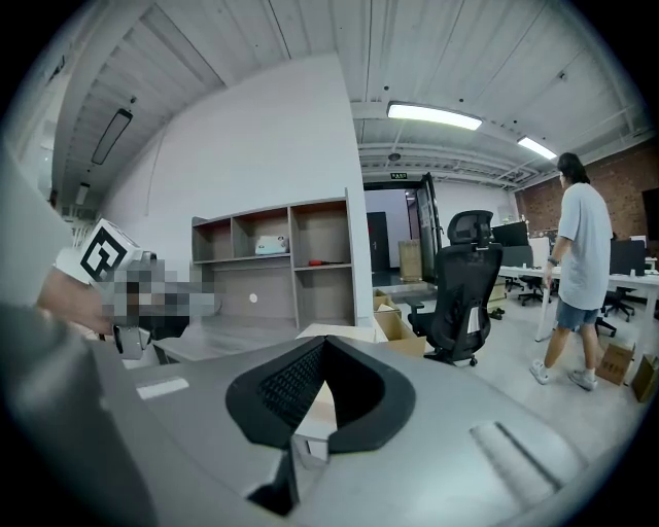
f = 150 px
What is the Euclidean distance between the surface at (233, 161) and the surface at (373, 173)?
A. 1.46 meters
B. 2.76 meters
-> B
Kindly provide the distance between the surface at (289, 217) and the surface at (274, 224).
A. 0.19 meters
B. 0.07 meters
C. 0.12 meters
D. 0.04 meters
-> A
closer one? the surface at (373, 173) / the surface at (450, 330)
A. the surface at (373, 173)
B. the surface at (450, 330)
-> B
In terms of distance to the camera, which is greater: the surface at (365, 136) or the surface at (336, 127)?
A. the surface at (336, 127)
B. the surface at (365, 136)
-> B
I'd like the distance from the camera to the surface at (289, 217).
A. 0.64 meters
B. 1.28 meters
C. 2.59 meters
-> A
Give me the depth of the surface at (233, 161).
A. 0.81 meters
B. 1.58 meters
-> A
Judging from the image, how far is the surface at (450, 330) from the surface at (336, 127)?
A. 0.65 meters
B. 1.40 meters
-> B
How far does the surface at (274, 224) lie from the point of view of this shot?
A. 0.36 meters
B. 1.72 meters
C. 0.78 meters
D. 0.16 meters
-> C
